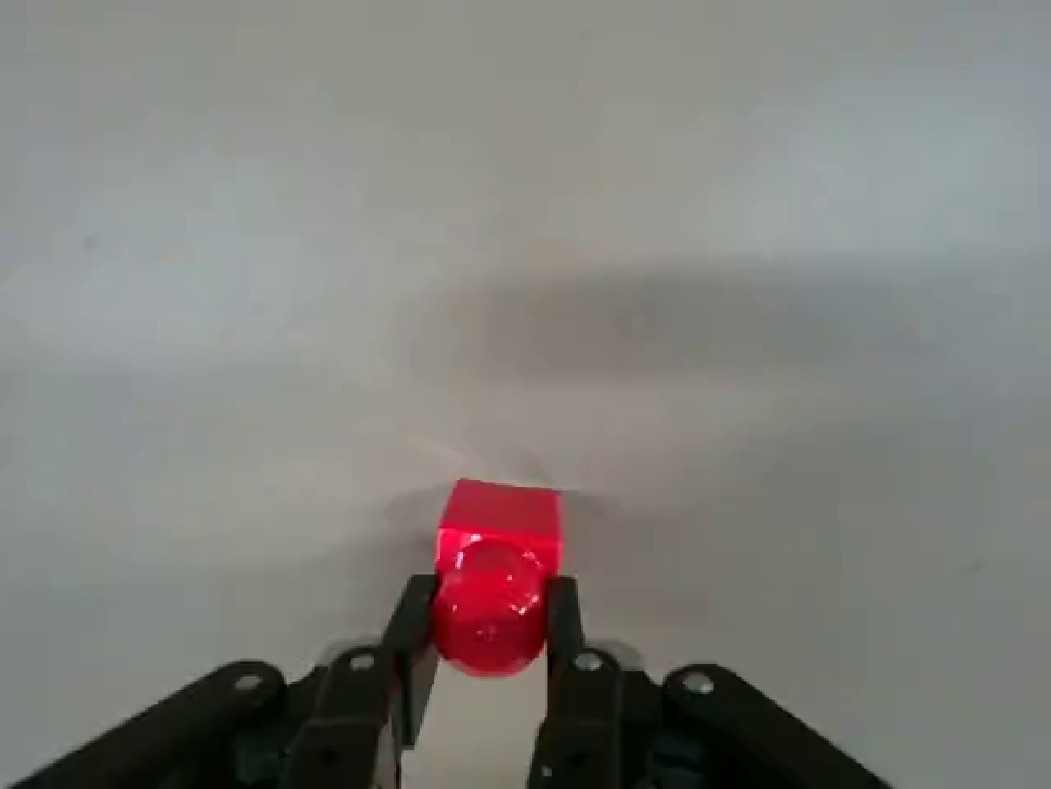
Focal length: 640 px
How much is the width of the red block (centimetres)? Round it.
3 cm
